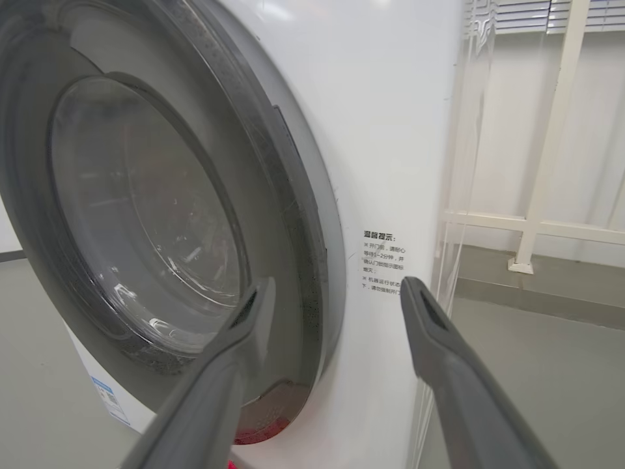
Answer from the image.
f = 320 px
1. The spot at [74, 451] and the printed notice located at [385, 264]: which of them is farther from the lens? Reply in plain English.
The farther one is the spot at [74, 451].
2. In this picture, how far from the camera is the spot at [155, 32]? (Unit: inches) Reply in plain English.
Roughly 9.4 in from the viewpoint.
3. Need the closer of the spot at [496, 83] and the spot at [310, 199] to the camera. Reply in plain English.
The spot at [310, 199] is closest.
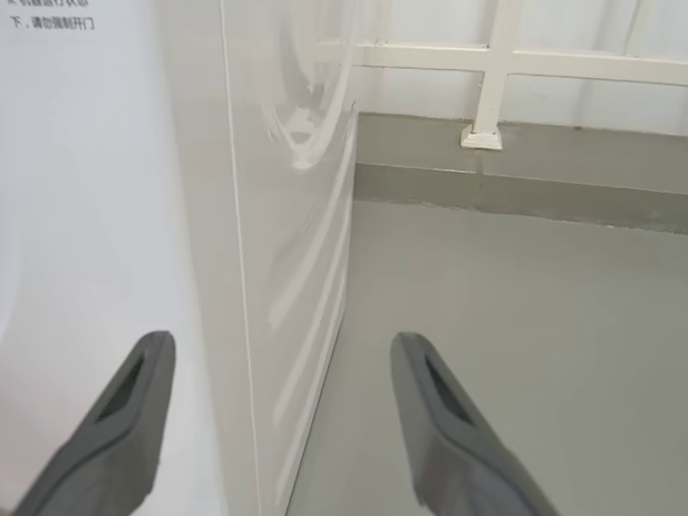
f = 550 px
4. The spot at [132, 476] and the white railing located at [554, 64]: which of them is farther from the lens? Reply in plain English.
The farther one is the white railing located at [554, 64].
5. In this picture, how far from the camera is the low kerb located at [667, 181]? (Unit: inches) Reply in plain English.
Roughly 43.9 in from the viewpoint.
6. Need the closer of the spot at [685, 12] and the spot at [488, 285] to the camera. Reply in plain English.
The spot at [488, 285] is closest.
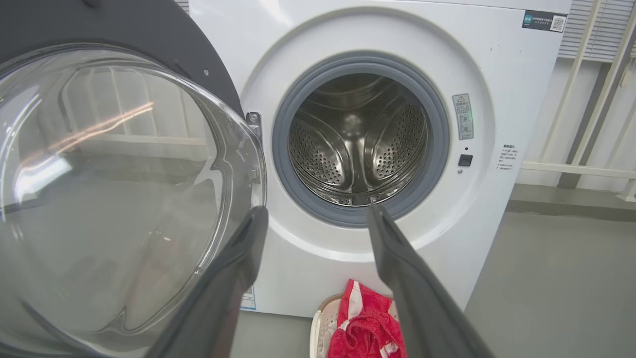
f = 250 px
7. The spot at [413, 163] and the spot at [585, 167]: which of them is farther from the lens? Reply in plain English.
The farther one is the spot at [585, 167].
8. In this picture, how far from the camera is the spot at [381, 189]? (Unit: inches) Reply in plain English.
Roughly 23.2 in from the viewpoint.
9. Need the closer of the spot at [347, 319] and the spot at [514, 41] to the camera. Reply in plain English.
The spot at [514, 41] is closest.
